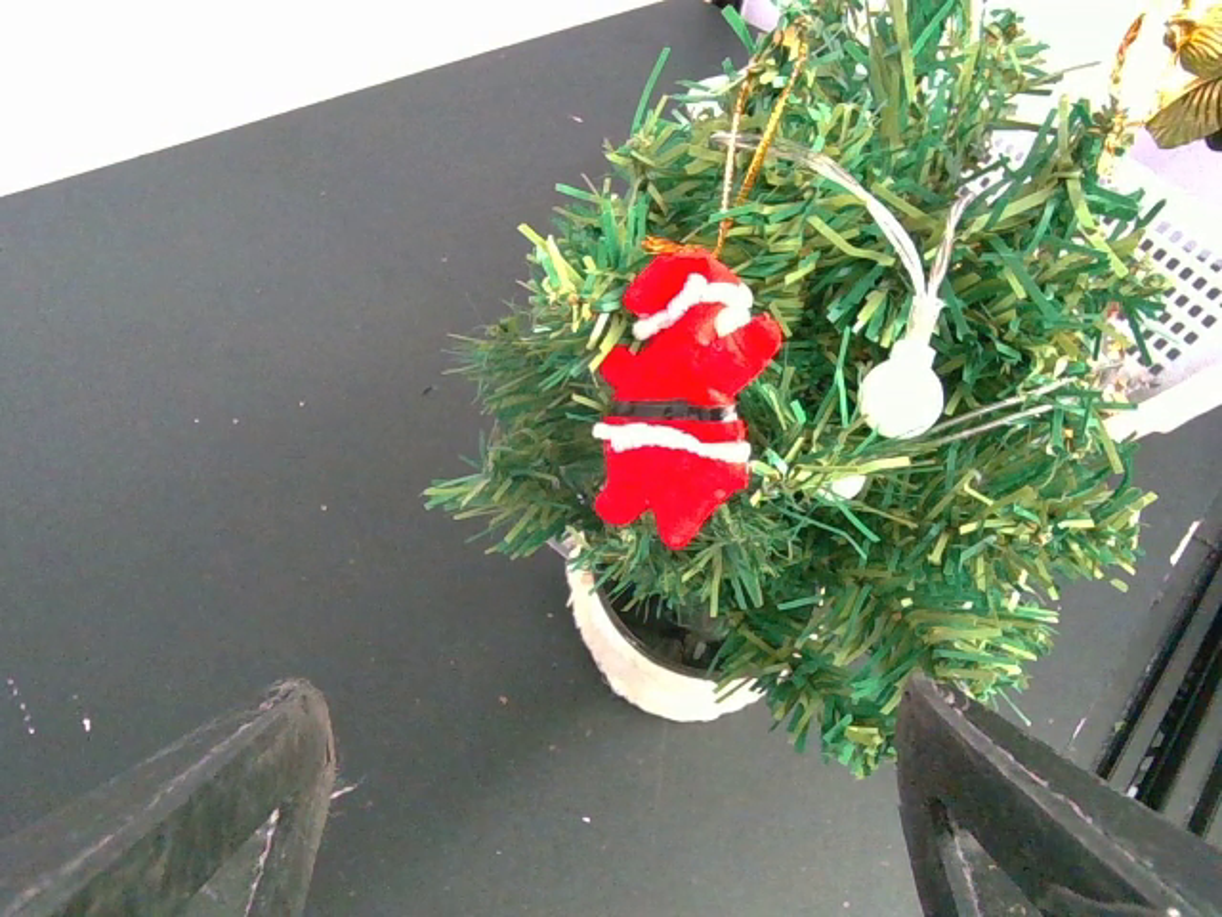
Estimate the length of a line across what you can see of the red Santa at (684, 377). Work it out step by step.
Real size ≈ 5.1 cm
Edge pixels: (652, 513), (714, 256)
Size in the image = √((714 - 652)² + (513 - 256)²) = 264 px
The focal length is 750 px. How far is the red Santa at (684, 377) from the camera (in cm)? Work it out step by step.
Depth = focal length × real size / size in the image = 750 × 5.1 / 264 = 14.5 cm
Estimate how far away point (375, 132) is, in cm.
60.5
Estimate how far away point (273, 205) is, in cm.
53.4
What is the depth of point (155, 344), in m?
0.443
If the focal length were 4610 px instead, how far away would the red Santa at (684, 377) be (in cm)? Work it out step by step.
Depth = focal length × real size / size in the image = 4610 × 5.1 / 264 = 89.1 cm
